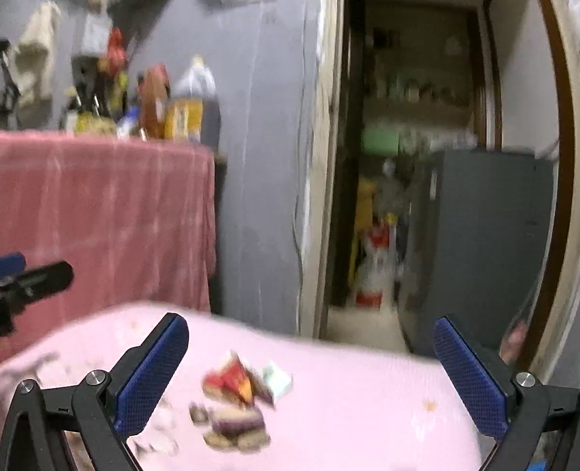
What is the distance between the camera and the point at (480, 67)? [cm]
It's roughly 138.0cm from the lens.
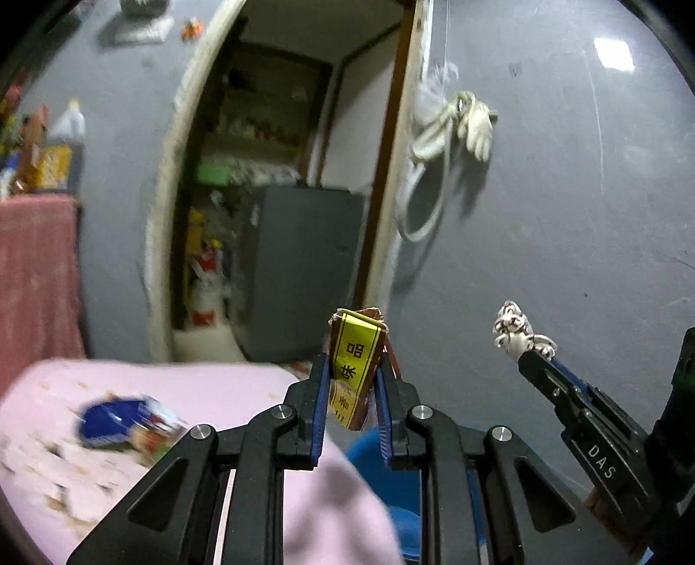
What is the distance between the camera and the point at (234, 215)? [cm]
It's roughly 144.1cm from the lens.
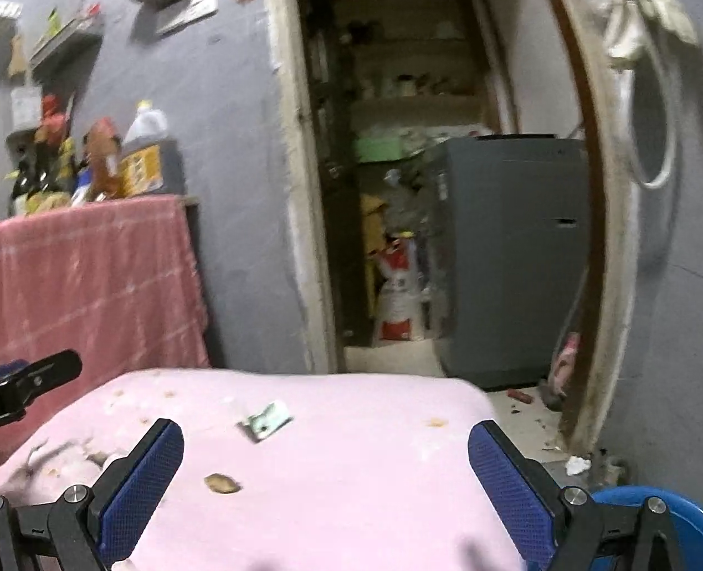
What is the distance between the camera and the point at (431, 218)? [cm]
It's roughly 134.2cm from the lens.
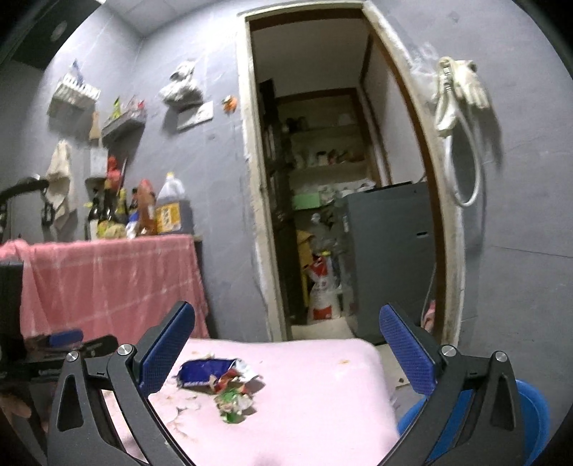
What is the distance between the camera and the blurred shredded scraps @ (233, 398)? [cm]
It's roughly 19.4cm from the lens.
